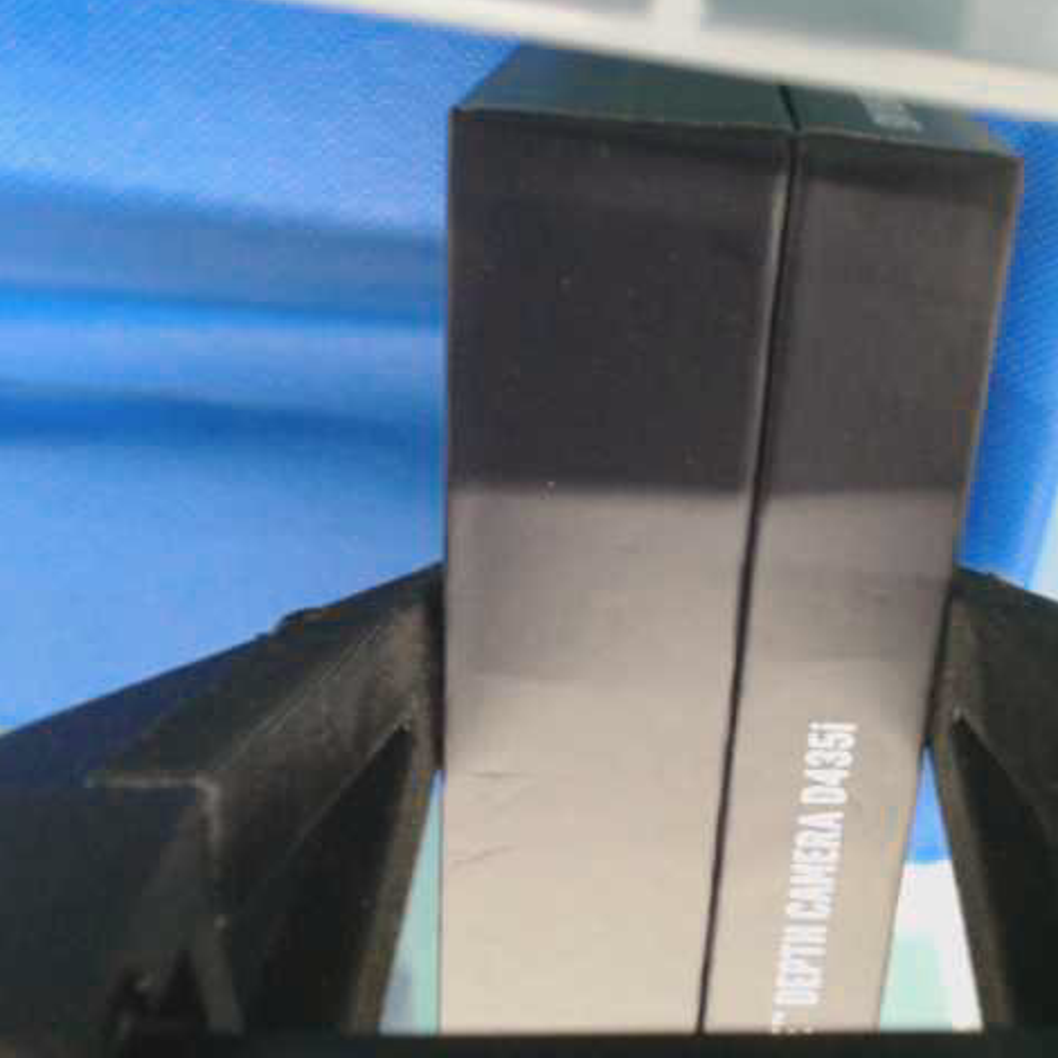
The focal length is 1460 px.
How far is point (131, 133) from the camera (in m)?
0.21
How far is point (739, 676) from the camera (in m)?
0.15
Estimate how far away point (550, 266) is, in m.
0.12
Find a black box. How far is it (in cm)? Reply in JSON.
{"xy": [617, 190], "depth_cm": 12.0}
